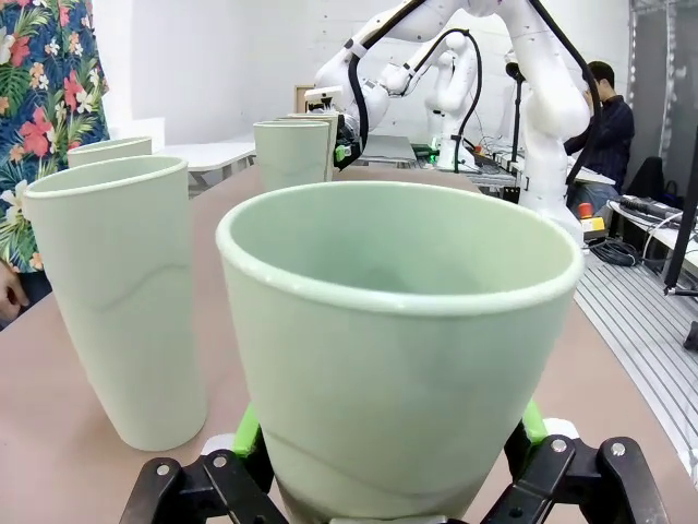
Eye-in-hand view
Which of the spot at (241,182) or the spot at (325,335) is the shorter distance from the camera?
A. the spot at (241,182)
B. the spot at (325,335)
B
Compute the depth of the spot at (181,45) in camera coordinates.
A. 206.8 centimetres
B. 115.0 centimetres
A
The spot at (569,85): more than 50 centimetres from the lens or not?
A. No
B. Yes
B
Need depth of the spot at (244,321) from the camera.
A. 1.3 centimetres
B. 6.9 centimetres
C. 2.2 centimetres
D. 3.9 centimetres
B
